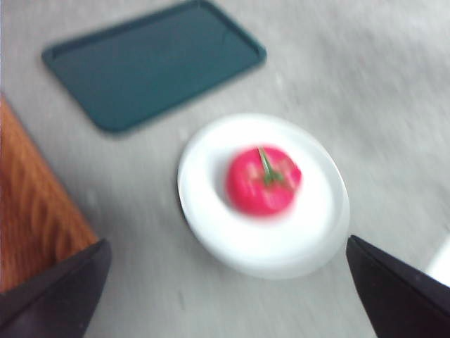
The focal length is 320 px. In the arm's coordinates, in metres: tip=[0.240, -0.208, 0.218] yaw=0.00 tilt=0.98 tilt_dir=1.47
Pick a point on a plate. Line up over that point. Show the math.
Plate: pixel (211, 212)
Going straight down, the gripper lands at: (201, 330)
Gap right in the picture ≈ 0.006 m
Gap up in the picture ≈ 0.110 m
Picture right, in the arm's axes = (cos(yaw), sin(yaw)) = (cos(0.00), sin(0.00)) = (1.000, 0.000)
Picture up, in the arm's axes = (-sin(yaw), cos(yaw)) = (0.000, 1.000)
Move = gap right × picture right + gap up × picture up = 0.006 × (1.000, 0.000) + 0.110 × (0.000, 1.000) = (0.006, 0.110) m
Goal = tip + move = (0.240, -0.208) + (0.006, 0.110) = (0.246, -0.098) m
Length of the move = √(0.006² + 0.110²) = 0.110 m
Lined up to begin with (within 0.02 m)? 0.110 ≥ 0.02, so no
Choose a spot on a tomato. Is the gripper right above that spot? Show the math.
Tomato: pixel (265, 180)
Going straight down, the gripper lands at: (201, 330)
Gap right in the picture ≈ 0.052 m
Gap up in the picture ≈ 0.120 m
Picture right, in the arm's axes = (cos(yaw), sin(yaw)) = (cos(0.00), sin(0.00)) = (1.000, 0.000)
Picture up, in the arm's axes = (-sin(yaw), cos(yaw)) = (0.000, 1.000)
Move = gap right × picture right + gap up × picture up = 0.052 × (1.000, 0.000) + 0.120 × (0.000, 1.000) = (0.052, 0.120) m
Goal = tip + move = (0.240, -0.208) + (0.052, 0.120) = (0.292, -0.088) m
Length of the move = √(0.052² + 0.120²) = 0.131 m
Lined up (within 0.02 m)? 0.131 ≥ 0.02, so no
